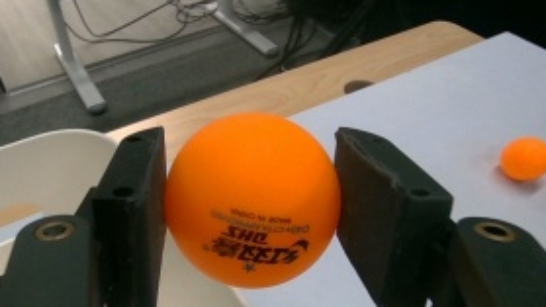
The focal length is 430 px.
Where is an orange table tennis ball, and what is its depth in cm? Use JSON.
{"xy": [527, 159], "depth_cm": 37.8}
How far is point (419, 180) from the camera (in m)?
0.083
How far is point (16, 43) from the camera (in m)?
1.962
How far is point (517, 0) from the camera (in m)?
1.199
